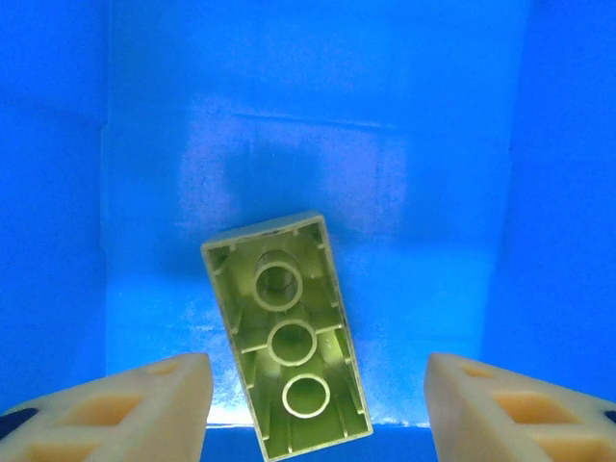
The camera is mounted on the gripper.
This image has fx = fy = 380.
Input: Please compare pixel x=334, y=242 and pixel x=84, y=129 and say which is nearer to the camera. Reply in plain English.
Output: Looks like pixel x=84, y=129.
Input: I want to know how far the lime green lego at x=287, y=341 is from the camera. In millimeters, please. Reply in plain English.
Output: Approximately 102 mm.
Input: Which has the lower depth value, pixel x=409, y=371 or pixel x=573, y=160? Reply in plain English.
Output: It looks like pixel x=573, y=160 is nearer.
